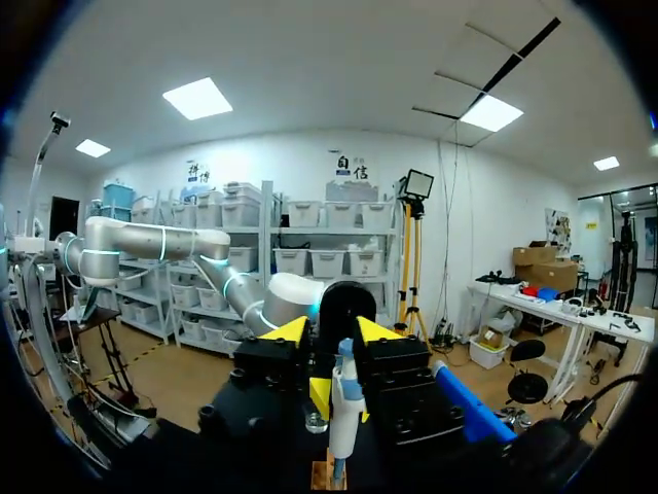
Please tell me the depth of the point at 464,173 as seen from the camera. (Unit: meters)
Roughly 2.458 meters.
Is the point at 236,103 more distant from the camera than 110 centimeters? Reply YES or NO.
YES.
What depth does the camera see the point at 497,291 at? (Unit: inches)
Roughly 66.0 inches.
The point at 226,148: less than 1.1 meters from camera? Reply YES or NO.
NO.
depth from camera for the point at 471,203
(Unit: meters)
Roughly 2.449 meters.
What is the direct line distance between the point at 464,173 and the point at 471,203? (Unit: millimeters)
Roughly 418 millimeters.
